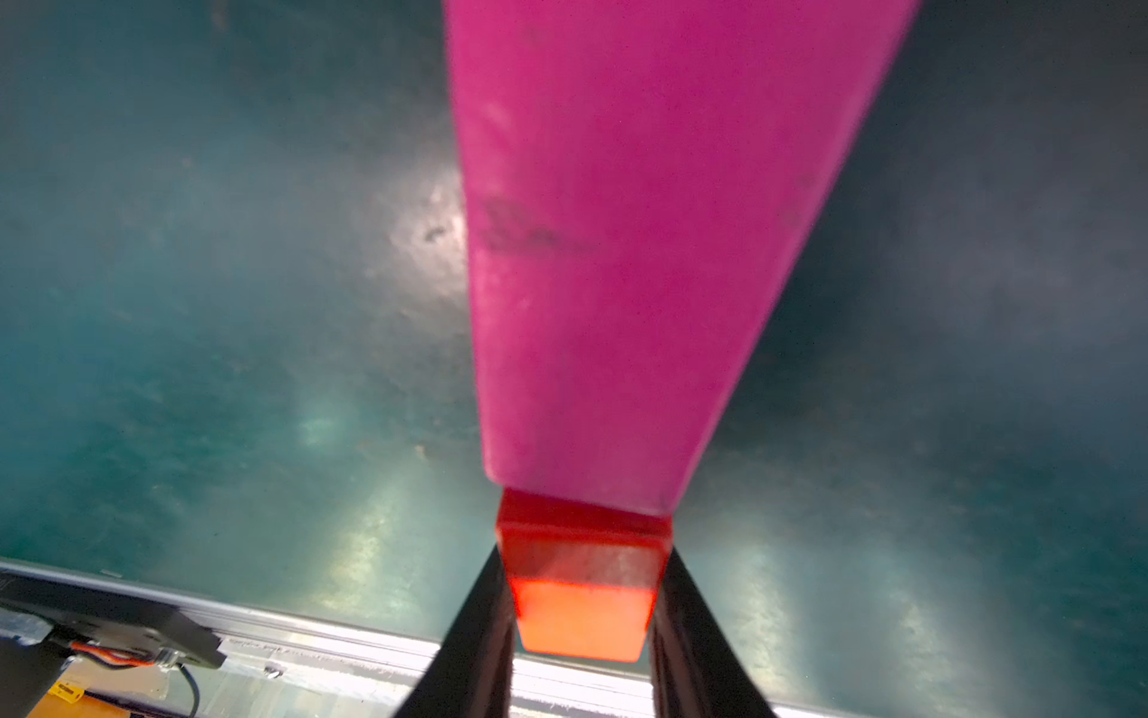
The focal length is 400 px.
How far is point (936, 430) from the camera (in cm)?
6.5
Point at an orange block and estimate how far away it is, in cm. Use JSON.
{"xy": [583, 557], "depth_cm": 7.3}
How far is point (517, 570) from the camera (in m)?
0.078
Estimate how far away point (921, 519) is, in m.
0.079
